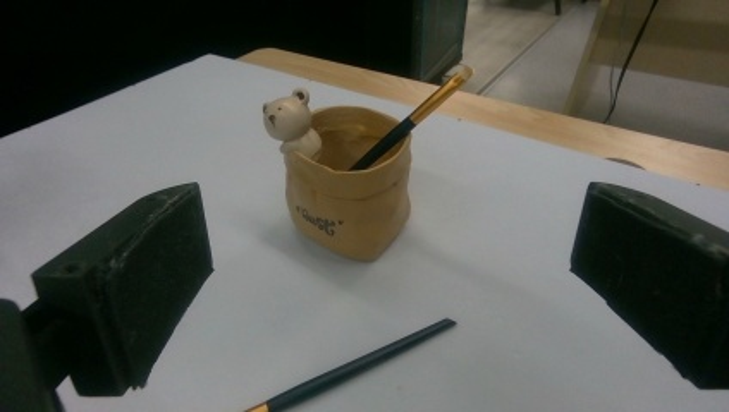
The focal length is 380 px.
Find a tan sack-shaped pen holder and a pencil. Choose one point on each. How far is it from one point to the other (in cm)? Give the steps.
Tan sack-shaped pen holder: at (348, 205), depth ≈ 21.5 cm
Pencil: at (363, 364), depth ≈ 19.5 cm
Difference in the image plane ≈ 8.4 cm
Depth difference = 21.5 − 19.5 = 2.0 cm
Total distance = √(difference in the image plane² + depth difference²) = √(8.4² + 2.0²) = 8.6 cm
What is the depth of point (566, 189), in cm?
29.5
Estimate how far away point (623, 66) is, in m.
1.245
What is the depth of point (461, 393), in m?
0.186
